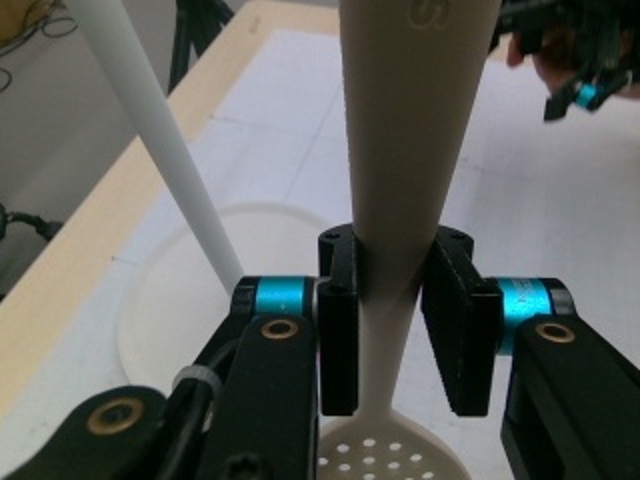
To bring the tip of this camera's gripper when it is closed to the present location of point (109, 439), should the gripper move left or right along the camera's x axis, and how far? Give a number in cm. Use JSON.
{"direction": "left", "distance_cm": 4.3}

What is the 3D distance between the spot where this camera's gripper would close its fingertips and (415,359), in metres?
0.251

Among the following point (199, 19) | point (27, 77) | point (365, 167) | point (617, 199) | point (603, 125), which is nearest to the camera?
point (365, 167)

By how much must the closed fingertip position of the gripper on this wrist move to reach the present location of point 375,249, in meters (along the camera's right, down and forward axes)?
(-0.006, -0.004, -0.016)

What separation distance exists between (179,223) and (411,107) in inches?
15.78

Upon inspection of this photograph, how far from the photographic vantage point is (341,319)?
0.079 metres

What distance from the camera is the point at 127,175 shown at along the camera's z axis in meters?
0.489

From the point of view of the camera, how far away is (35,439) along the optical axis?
0.326 metres

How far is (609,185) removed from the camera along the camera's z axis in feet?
1.393

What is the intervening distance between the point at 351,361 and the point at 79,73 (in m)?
1.964

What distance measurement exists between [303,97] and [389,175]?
1.579 feet

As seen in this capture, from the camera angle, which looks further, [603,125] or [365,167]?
[603,125]

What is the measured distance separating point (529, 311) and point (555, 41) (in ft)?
1.159

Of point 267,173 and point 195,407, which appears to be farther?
point 267,173

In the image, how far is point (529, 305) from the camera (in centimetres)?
7.6

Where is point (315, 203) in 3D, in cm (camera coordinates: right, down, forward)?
(-0.4, -3.7, 43.6)

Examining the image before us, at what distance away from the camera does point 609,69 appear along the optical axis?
0.906 feet

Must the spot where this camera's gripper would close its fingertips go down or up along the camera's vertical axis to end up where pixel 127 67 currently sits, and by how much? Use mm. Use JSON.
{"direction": "up", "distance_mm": 78}

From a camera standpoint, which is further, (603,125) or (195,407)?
(603,125)

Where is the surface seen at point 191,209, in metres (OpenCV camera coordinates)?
(-0.075, -0.018, 0.260)

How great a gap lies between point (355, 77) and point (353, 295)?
0.037 meters

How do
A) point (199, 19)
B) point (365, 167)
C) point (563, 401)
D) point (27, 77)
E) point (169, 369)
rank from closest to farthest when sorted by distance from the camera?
point (563, 401), point (365, 167), point (169, 369), point (199, 19), point (27, 77)

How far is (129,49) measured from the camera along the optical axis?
0.179 meters

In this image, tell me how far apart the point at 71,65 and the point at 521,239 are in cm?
188.0

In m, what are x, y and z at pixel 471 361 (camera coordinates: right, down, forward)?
(0.029, 0.023, 0.080)

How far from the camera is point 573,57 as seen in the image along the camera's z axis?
0.332 metres

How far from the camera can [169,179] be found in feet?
0.779
